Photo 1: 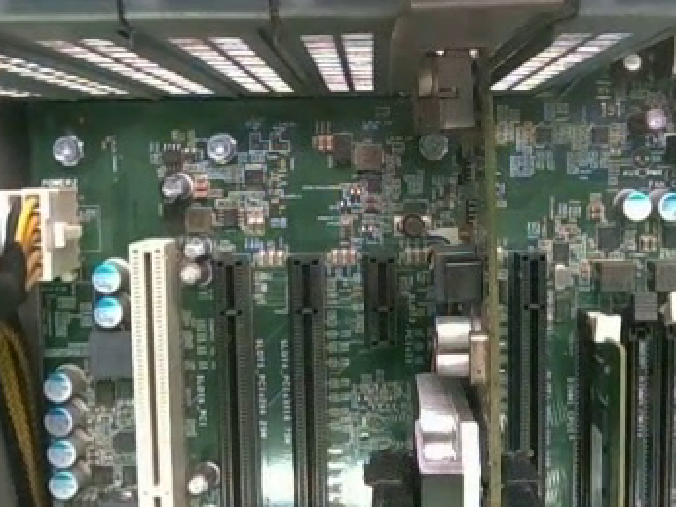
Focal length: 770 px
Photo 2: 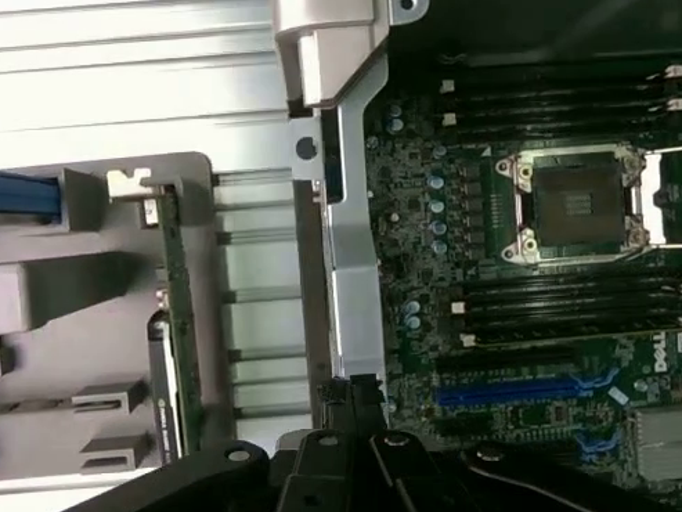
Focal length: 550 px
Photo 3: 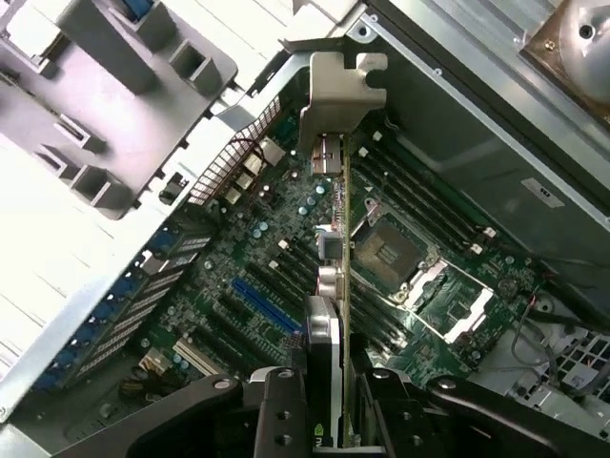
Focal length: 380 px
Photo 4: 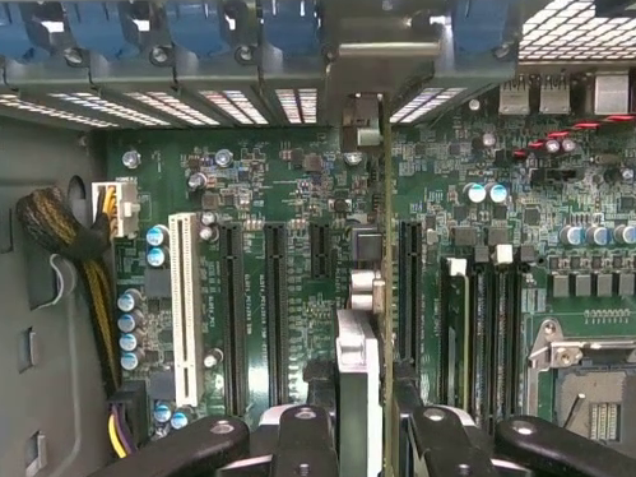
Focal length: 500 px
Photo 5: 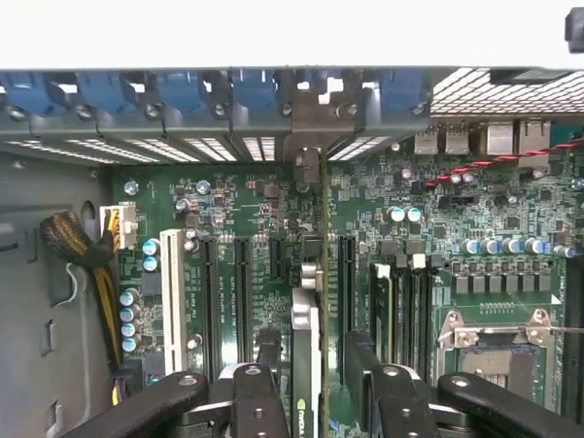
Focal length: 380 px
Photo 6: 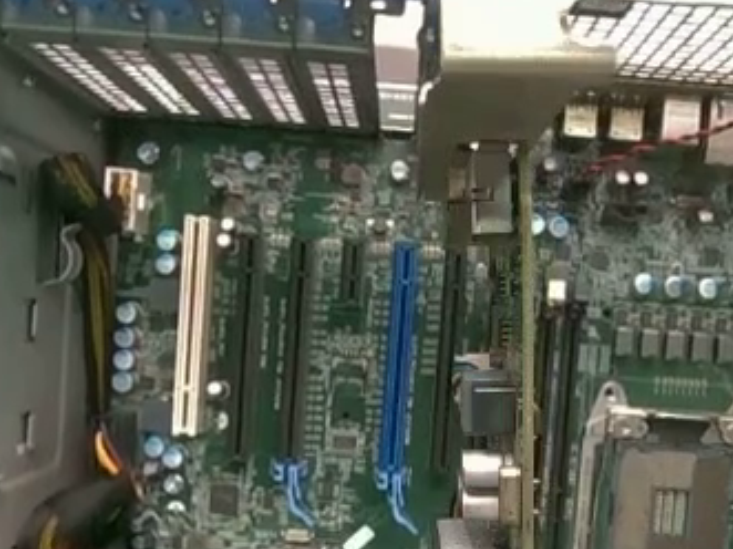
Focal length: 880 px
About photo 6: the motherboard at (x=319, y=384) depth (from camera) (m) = 0.35
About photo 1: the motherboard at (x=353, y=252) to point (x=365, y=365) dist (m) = 0.03
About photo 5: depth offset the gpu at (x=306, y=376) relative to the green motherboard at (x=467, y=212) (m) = -0.07
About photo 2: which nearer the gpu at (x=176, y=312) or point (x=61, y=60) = gpu at (x=176, y=312)
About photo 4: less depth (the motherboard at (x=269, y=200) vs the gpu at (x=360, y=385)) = gpu
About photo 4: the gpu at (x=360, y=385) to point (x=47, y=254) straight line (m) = 0.13
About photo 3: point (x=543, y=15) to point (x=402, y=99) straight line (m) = 0.24
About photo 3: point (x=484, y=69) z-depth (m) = 0.39
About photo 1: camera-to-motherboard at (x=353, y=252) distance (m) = 0.21
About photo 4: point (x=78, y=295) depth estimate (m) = 0.21
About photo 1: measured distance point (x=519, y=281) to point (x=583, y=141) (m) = 0.04
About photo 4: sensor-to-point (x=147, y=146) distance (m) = 0.23
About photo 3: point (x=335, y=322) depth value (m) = 0.14
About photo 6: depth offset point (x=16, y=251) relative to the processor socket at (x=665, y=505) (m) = -0.05
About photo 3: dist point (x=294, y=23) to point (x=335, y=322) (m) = 0.18
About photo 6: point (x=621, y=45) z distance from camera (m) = 0.28
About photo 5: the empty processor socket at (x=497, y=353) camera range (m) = 0.24
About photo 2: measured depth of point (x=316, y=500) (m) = 0.09
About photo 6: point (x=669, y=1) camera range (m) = 0.21
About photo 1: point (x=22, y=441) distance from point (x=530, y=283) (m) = 0.14
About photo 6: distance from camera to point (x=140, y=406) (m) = 0.35
